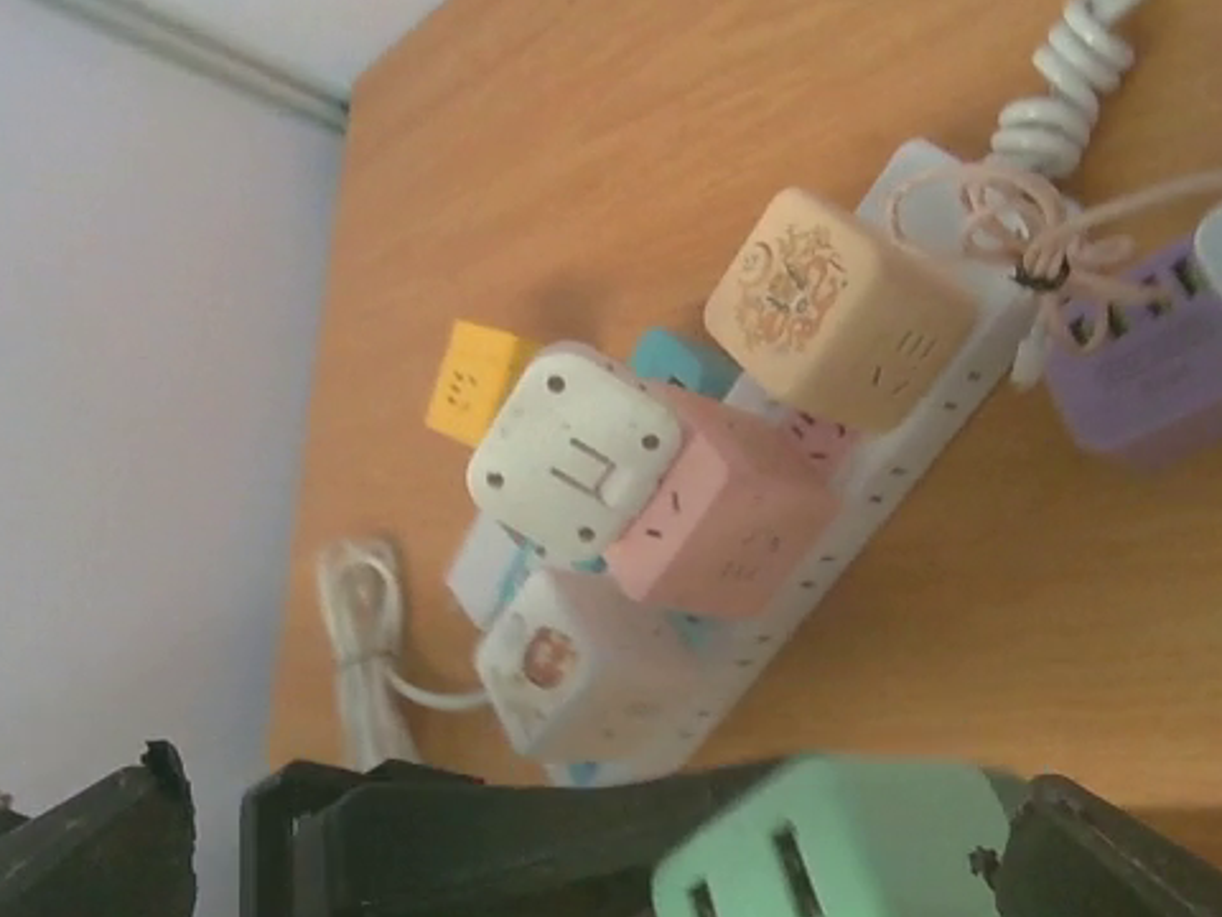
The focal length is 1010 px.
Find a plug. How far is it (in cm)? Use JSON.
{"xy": [838, 890], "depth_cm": 11.9}
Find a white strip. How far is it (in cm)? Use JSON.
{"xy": [902, 482], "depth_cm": 35.7}
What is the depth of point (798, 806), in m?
0.127
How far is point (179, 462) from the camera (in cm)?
76.8
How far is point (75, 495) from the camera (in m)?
0.716
